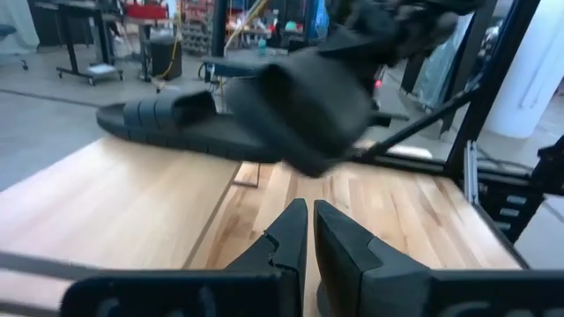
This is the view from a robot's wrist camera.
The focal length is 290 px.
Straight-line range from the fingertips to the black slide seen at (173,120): 0.315 m.
